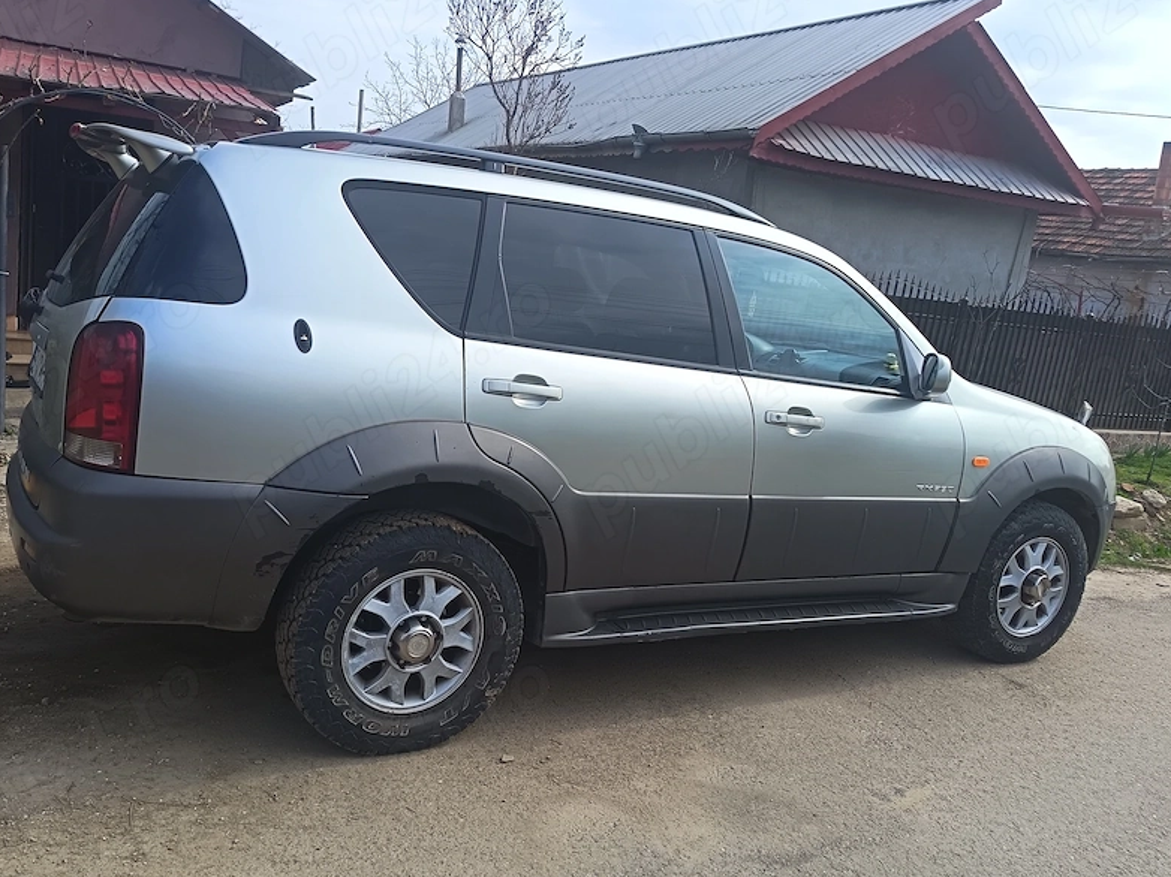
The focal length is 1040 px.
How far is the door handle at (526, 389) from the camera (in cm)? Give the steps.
Edges: (482, 384), (562, 394)
Real size ≈ 23.6 cm
Size in pixels = √((562 − 482)² + (394 − 384)²) = 81 px
Distance = focal length × real size ÷ size in pixels = 1040 × 23.6 ÷ 81 = 303.0 cm
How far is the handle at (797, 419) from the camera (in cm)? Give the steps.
Edges: (764, 418), (823, 421)
Real size ≈ 20.6 cm
Size in pixels = √((823 − 764)² + (421 − 418)²) = 59 px
Distance = focal length × real size ÷ size in pixels = 1040 × 20.6 ÷ 59 = 363.1 cm
